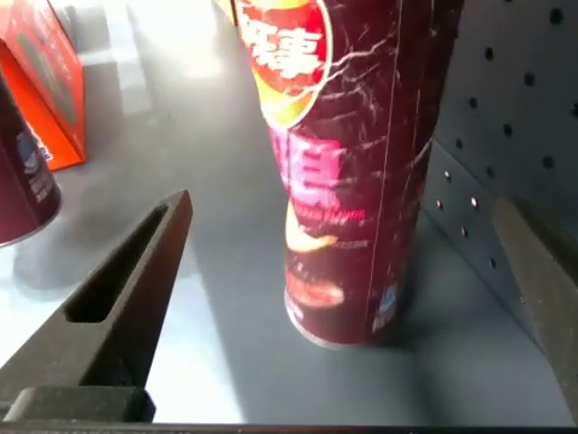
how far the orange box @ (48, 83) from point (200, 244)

around 167 mm

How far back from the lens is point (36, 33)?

around 311 mm

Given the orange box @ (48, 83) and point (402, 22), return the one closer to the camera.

point (402, 22)

